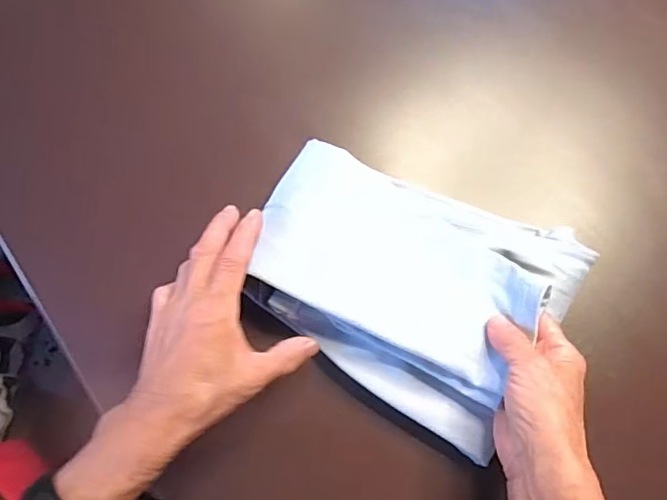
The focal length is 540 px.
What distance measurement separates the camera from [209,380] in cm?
32.8

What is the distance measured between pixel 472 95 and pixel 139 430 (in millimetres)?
873

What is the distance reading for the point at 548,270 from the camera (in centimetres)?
38.7

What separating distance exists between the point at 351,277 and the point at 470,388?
11.2 centimetres

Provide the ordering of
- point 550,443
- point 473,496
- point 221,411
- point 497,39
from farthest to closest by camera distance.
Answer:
1. point 497,39
2. point 473,496
3. point 221,411
4. point 550,443

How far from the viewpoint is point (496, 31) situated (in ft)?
3.133

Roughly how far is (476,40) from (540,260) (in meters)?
0.709

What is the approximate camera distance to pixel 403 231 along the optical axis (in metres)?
0.394

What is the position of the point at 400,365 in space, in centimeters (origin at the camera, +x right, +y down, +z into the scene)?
(4.8, 8.3, 38.2)

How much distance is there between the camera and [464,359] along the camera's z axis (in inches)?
14.44

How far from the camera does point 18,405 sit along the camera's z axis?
0.627 m

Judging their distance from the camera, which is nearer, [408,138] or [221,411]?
[221,411]

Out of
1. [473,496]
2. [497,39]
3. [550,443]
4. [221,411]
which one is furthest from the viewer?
[497,39]

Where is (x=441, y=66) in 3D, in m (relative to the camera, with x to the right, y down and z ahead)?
(0.205, -0.346, 1.008)

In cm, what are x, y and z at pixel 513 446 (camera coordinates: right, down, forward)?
(10.9, 11.9, 32.1)

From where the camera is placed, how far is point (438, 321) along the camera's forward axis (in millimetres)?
378

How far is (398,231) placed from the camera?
0.395m

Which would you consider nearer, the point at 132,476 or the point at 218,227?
the point at 132,476

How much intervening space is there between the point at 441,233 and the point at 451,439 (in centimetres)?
14.5

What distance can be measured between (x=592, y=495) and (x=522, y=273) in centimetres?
14.2

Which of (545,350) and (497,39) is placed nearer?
(545,350)

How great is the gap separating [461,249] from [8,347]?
54.6cm

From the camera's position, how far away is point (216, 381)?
330mm
